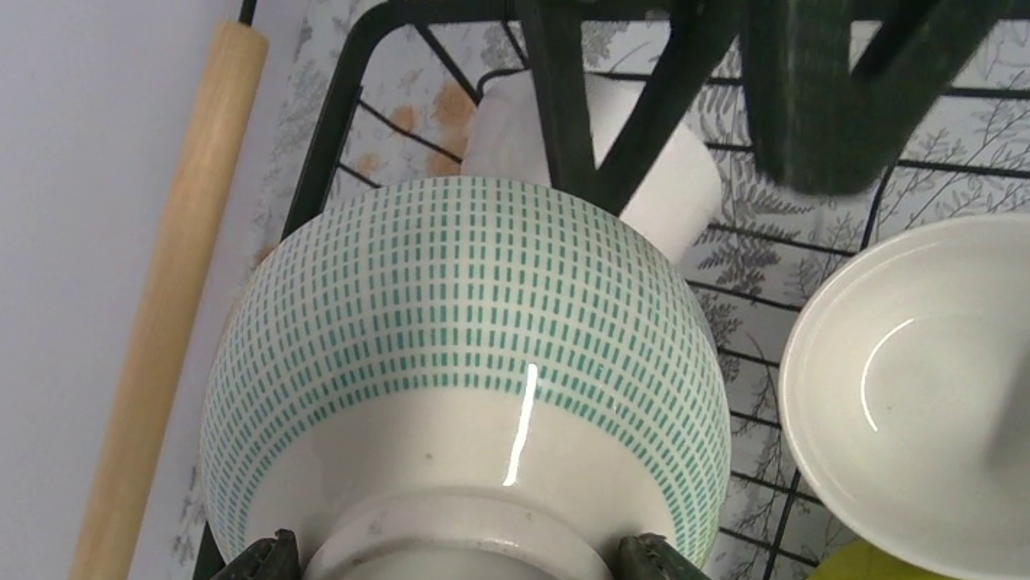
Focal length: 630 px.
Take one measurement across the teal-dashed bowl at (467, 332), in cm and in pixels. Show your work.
Physical span ~ 9.4 cm
Edge pixels: (200, 435), (729, 435)
Apparent span = 729 - 200 = 529 px
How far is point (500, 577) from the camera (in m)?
0.08
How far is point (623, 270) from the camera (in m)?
0.10
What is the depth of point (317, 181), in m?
0.25
